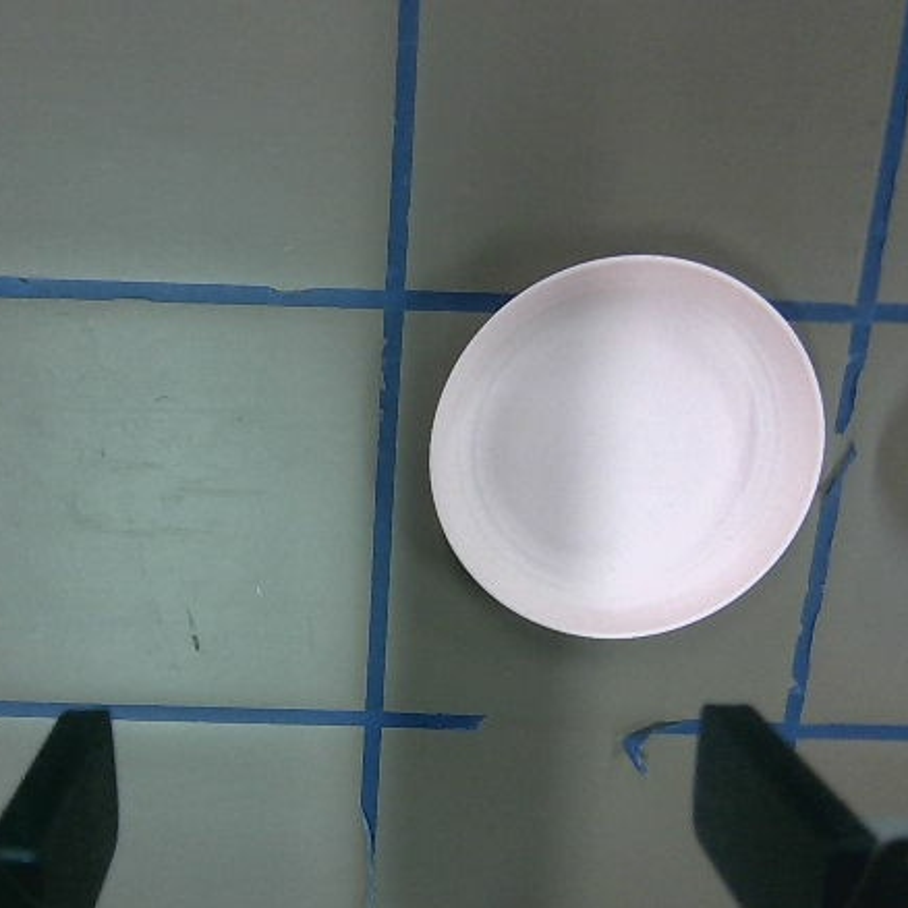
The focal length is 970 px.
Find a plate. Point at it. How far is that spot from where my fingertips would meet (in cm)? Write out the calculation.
Where the fingertips would meet: at (404, 729), depth ≈ 15.9 cm
Plate: at (629, 426), depth ≈ 50.4 cm
Ahead = object depth − fingertip depth = 50.4 − 15.9 = 34.5 cm
Right of the fingertips ≈ 14.2 cm
Down from the fingertips ≈ -7.4 cm
Distance = √(ahead² + right² + down²) = √(34.5² + 14.2² + (-7.4)²) = 38.0 cm
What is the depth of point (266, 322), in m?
0.494
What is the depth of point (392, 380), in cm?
50.2
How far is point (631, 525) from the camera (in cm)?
51.7
